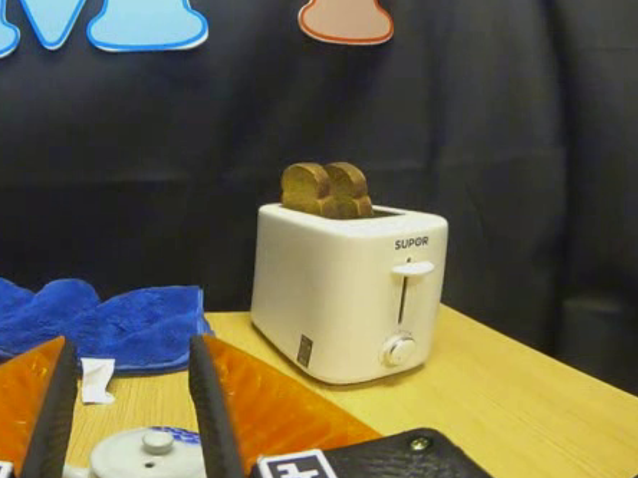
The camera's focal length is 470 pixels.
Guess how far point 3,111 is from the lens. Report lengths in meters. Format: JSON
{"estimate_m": 0.433}
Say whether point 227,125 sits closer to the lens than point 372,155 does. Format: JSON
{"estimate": true}
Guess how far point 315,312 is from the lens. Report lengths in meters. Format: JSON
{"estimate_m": 0.397}
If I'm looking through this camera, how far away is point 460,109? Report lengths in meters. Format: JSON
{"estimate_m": 0.652}
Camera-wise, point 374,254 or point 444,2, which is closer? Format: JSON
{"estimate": "point 374,254"}
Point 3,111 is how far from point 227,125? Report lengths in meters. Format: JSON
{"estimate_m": 0.287}
